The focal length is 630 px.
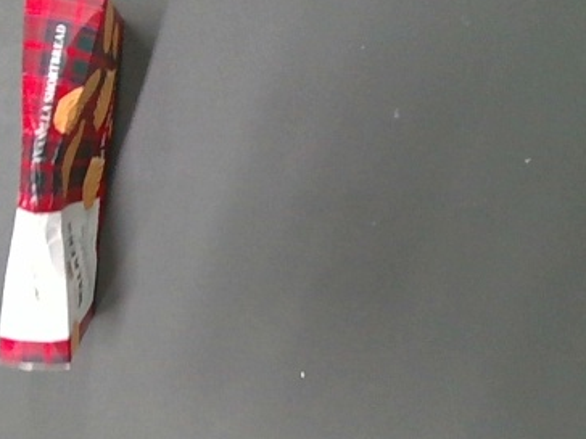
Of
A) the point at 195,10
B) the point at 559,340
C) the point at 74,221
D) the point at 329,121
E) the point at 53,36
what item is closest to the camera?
the point at 53,36

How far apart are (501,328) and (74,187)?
1.163 ft

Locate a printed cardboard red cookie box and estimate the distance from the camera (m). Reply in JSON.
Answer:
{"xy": [63, 168], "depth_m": 0.338}

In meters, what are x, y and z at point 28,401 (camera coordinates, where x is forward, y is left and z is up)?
(0.446, 0.199, -0.137)

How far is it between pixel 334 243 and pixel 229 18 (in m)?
0.180

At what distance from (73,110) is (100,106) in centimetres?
5.7

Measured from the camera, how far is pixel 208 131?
17.57 inches

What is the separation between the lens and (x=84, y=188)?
39.7 centimetres

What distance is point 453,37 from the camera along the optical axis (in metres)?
0.475

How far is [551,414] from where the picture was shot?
546mm

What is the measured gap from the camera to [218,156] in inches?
17.74

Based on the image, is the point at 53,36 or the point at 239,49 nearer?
the point at 53,36

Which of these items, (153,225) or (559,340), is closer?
(153,225)

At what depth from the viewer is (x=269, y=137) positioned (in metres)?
0.457

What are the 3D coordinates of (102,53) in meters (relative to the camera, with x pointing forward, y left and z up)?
(0.349, 0.108, 0.094)

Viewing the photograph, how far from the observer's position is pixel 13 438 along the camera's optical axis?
448mm

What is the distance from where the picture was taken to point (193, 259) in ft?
1.503

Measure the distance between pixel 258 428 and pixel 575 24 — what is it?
1.284 ft
